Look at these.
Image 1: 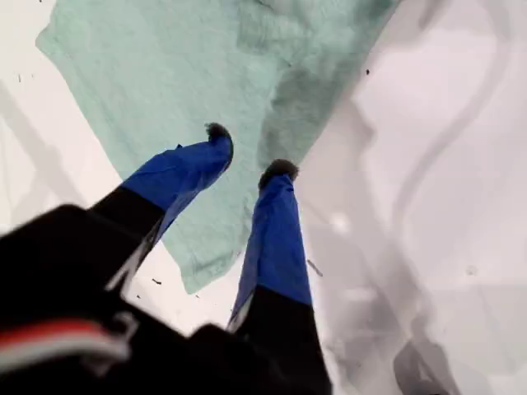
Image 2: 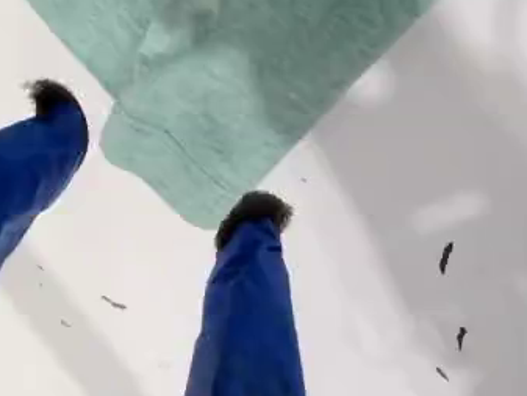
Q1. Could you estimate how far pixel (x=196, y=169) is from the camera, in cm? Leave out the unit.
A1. 25.1

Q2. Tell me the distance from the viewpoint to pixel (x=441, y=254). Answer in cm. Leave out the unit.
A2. 24.2

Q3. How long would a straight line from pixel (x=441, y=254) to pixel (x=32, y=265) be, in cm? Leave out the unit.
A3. 16.5

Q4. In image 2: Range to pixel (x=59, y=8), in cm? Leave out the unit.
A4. 24.1

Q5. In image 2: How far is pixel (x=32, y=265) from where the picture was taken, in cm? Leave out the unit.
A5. 30.9

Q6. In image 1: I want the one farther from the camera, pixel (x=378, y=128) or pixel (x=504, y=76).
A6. pixel (x=378, y=128)

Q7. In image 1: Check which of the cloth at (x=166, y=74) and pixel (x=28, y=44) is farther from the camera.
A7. pixel (x=28, y=44)

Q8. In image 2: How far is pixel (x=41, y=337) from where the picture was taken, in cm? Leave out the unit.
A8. 33.0

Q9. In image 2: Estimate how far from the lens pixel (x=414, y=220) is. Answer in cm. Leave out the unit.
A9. 23.9

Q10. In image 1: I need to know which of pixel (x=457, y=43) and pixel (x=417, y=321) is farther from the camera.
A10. pixel (x=417, y=321)

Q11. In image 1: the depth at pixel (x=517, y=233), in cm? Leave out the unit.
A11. 24.2

